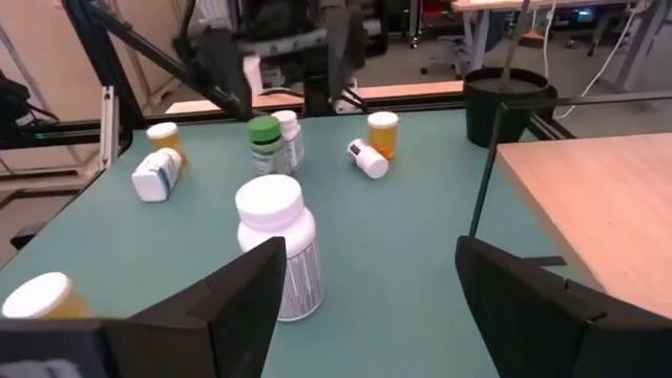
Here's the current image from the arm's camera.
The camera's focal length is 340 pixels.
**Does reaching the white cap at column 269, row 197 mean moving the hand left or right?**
left

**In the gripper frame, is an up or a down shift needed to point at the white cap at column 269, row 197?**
down

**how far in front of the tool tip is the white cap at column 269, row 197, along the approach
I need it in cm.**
14.3 cm

